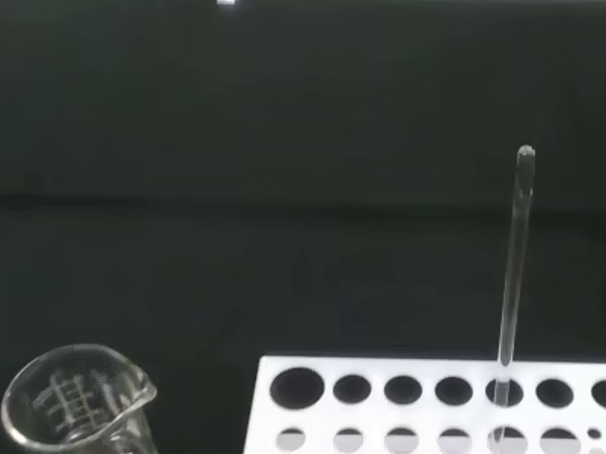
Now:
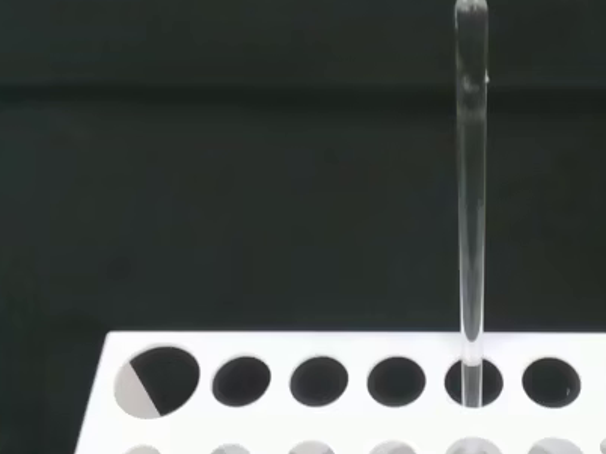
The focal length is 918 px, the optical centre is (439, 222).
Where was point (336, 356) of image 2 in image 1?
[413, 375]
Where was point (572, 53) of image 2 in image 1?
[554, 185]
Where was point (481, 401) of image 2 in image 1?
[508, 404]
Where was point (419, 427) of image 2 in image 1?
[470, 419]
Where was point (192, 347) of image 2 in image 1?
[317, 368]
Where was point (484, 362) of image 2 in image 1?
[510, 381]
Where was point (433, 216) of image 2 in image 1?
[458, 298]
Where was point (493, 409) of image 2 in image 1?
[517, 409]
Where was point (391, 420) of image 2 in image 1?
[451, 414]
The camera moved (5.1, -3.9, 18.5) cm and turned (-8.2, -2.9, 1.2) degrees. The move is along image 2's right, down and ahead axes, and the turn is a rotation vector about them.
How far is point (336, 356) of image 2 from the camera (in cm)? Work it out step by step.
In image 1: (413, 375)
Lens distortion: small
Without the rotation = (413, 375) rotated by (8.2, 2.9, -1.2) degrees = (461, 242)
Shift in x = 461 − 336 = 125 px
Pixels from centre = 461 − 439 = 22 px
Depth = (focal length × move right − pixels from centre × move ahead) / shift = (918 × 5.1 − 22 × 18.5) / 125 = (4681.8 − 407) / 125 = 4274.8 / 125 = 34.2 cm
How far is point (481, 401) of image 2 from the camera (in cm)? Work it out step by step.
In image 1: (508, 404)
Lens distortion: small
Without the rotation = (508, 404) rotated by (8.2, 2.9, -1.2) degrees = (556, 269)
Shift in y = 269 − 401 = -132 px
Pixels from centre = 269 − 222 = 47 px
Depth = (focal length × move down − pixels from centre × move ahead) / shift = (918 × (-3.9) − 47 × 18.5) / (-132) = (-3580.2 − 869.5) / (-132) = -4449.7 / (-132) = 33.7 cm
